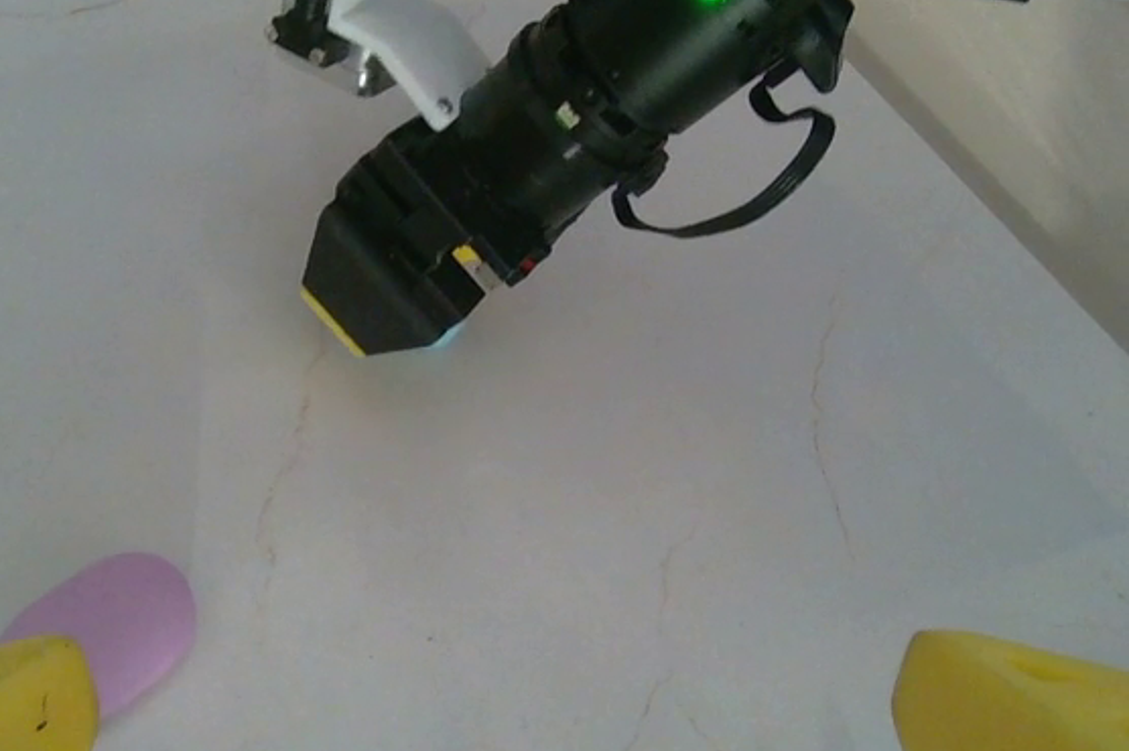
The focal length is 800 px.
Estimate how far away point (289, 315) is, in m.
0.343
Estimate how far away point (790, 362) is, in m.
0.428
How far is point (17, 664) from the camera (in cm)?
8.4
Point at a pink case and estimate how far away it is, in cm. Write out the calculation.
Location: (104, 624)
Edge pixels: (67, 580), (156, 682)
Size in the image = √((156 - 67)² + (682 - 580)²) = 135 px
Actual size ≈ 4.4 cm
Distance = focal length · actual size / size in the image = 800 · 4.4 / 135 = 26.1 cm
